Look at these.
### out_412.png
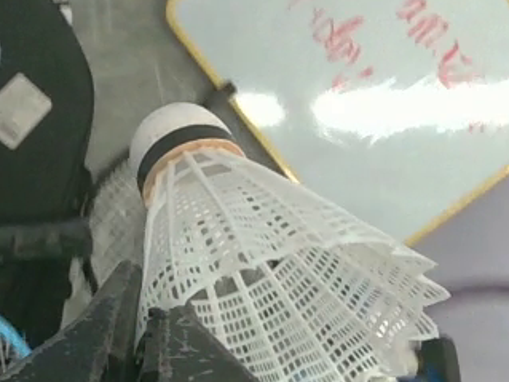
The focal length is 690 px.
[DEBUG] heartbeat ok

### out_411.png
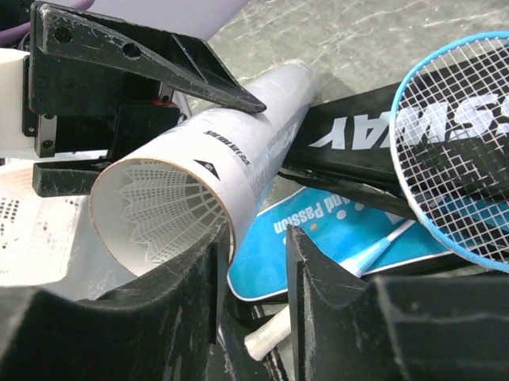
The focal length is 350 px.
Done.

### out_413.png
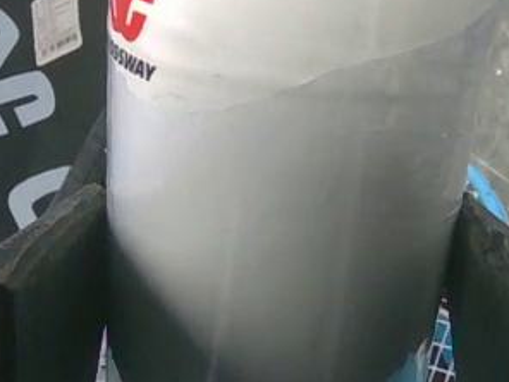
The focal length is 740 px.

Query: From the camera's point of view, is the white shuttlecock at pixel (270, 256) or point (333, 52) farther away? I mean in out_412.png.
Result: point (333, 52)
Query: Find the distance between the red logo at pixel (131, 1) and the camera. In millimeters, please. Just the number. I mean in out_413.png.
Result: 101
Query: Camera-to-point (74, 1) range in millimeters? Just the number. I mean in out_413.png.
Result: 504
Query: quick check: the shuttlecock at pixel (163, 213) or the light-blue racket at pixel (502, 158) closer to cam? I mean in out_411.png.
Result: shuttlecock
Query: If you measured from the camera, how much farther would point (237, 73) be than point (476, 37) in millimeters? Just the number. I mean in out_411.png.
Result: 262
